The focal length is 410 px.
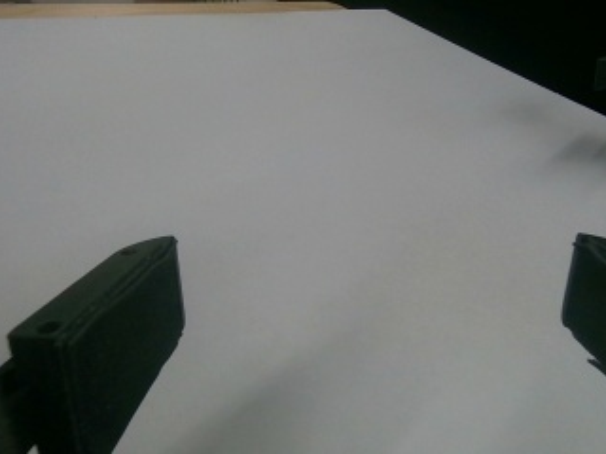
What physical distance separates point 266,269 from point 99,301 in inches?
4.53

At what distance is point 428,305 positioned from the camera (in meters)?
0.18

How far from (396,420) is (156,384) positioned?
0.08 metres

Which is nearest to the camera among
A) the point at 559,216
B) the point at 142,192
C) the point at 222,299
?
the point at 222,299

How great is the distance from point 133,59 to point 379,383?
28.5 cm

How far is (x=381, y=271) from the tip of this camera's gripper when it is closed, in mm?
81

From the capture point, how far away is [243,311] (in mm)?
162

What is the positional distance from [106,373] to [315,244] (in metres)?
0.14

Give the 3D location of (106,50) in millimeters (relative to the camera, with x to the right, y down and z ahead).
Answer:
(-145, -131, 313)

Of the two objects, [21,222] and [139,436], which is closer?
[139,436]

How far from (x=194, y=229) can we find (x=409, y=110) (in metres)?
0.22

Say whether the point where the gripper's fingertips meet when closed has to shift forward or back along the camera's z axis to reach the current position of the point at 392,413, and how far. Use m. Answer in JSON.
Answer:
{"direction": "forward", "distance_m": 0.029}

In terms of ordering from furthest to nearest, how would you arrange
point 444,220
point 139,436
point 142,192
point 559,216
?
point 559,216 > point 444,220 > point 142,192 > point 139,436

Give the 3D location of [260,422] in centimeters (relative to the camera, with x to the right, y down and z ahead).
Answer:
(-1.3, 6.3, 13.2)

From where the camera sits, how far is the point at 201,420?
13.0cm

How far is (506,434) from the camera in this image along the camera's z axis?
0.464 feet

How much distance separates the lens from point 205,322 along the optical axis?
0.512ft

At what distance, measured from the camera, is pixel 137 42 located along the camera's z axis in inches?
13.10

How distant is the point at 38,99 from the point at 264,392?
0.720ft

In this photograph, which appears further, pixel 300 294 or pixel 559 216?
pixel 559 216

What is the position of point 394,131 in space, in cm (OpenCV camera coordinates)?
(6.8, -7.1, 30.2)

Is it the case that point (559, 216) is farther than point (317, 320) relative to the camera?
Yes

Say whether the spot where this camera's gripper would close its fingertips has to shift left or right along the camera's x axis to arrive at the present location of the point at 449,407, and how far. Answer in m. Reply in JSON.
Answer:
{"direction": "right", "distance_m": 0.036}

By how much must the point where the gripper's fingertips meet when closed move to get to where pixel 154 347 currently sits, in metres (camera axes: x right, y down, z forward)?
(-0.045, 0.015, -0.034)

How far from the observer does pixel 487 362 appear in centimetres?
16.1

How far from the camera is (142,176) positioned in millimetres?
212

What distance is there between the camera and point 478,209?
0.803 ft
